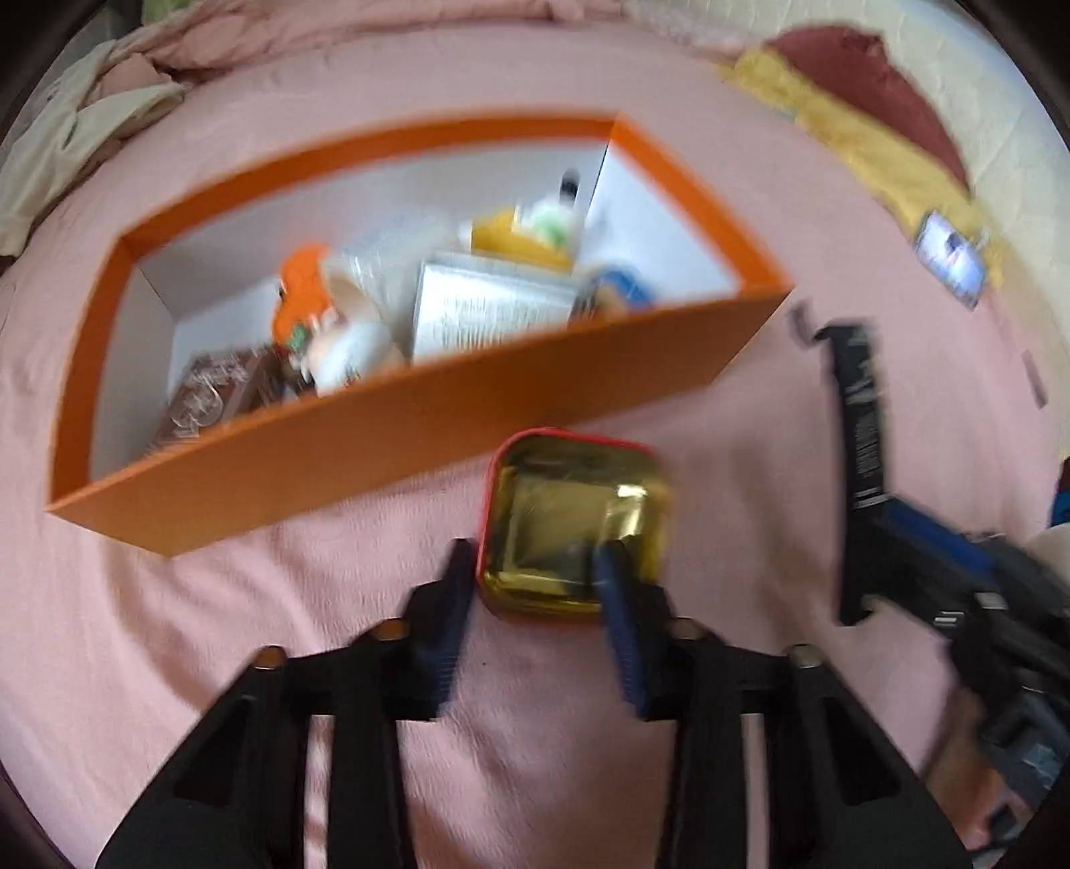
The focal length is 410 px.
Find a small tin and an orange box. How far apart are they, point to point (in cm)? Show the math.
Small tin: pixel (562, 493), depth ~ 11.4 cm
Orange box: pixel (425, 414), depth ~ 11.0 cm
Offset in the image plane ~ 4.3 cm
Depth offset = 11.4 - 11.0 = 0.4 cm
Straight-line distance = sqrt(offset in the image plane**2 + depth offset**2) = sqrt(4.3**2 + 0.4**2) = 4.3 cm
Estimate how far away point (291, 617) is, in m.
0.119
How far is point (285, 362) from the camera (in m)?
0.135
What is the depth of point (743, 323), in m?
0.132
